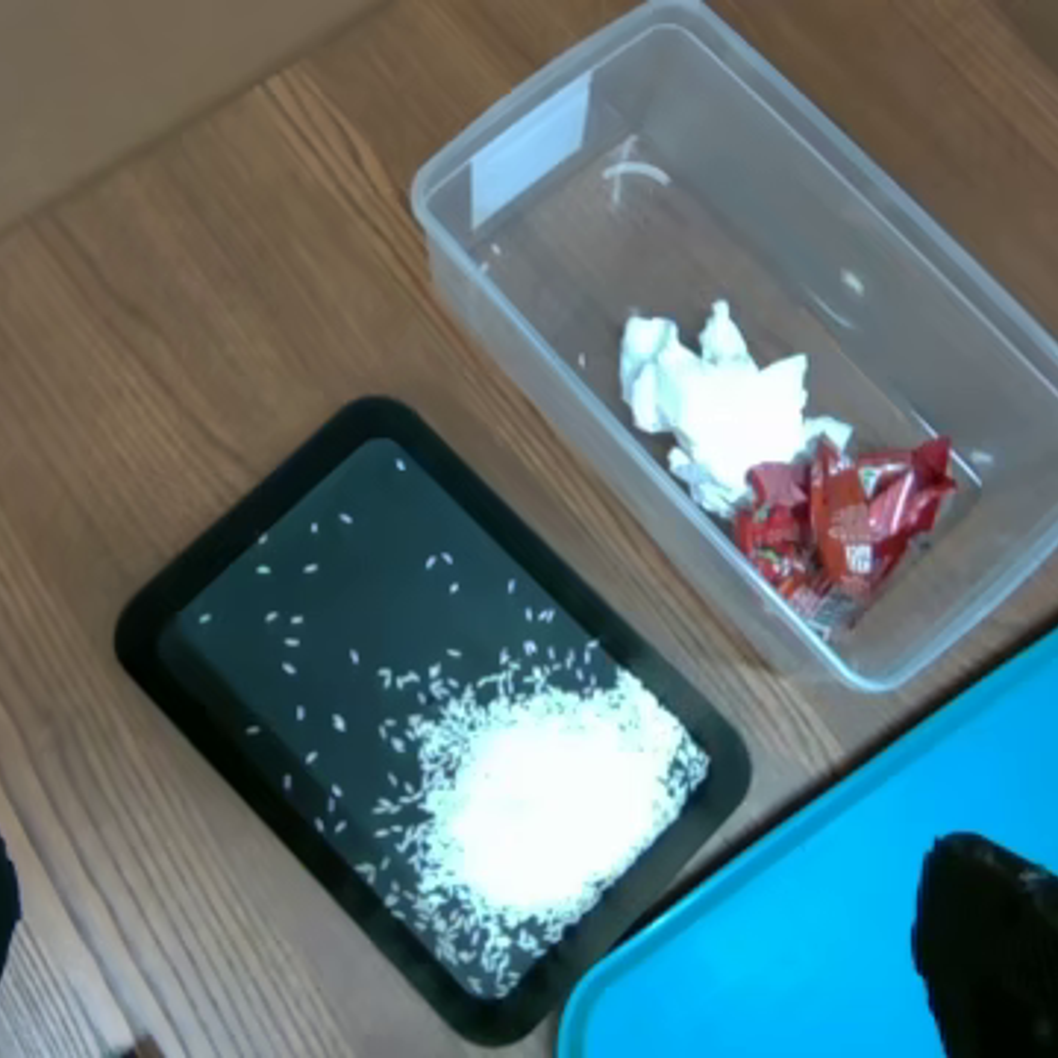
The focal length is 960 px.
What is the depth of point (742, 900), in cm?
47.0
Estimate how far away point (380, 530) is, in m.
0.503
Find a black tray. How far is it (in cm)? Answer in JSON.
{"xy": [427, 589], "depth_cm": 49.7}
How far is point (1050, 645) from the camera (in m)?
0.495
